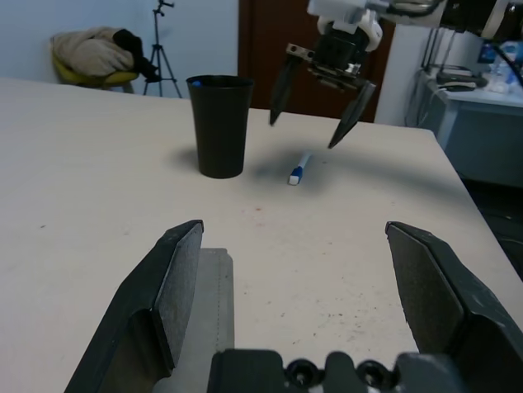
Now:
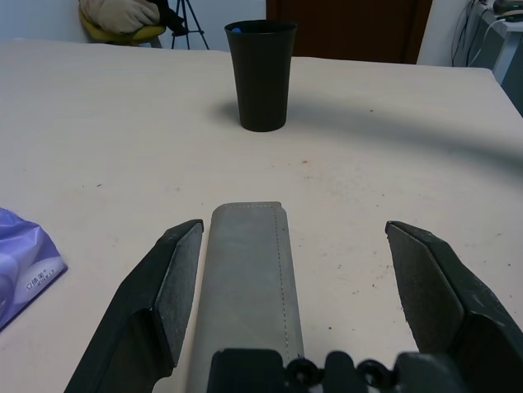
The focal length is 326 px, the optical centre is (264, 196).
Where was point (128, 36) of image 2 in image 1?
[99, 80]
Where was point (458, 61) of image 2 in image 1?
[410, 120]
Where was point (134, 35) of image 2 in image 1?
[105, 79]
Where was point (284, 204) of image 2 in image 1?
[230, 251]
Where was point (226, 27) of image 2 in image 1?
[188, 80]
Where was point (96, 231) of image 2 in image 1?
[33, 275]
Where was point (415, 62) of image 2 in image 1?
[372, 120]
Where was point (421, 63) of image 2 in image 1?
[377, 121]
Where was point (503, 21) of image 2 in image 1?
[444, 90]
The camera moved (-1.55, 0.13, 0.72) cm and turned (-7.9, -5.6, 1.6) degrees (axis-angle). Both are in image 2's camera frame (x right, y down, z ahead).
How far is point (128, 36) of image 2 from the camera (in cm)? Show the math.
In image 1: (99, 80)
Lens distortion: small
With the camera's turn undone = (99, 80) rotated by (7.9, 5.6, -1.6) degrees = (125, 37)
Disparity in x = 125 - 128 = -3 px, too small to triangulate
Depth: about 142.7 cm
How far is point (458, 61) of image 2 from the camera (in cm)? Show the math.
In image 1: (410, 120)
Lens distortion: small
With the camera's turn undone = (410, 120) rotated by (7.9, 5.6, -1.6) degrees = (455, 60)
Disparity in x = 455 - 458 = -3 px, too small to triangulate
Depth: about 177.3 cm
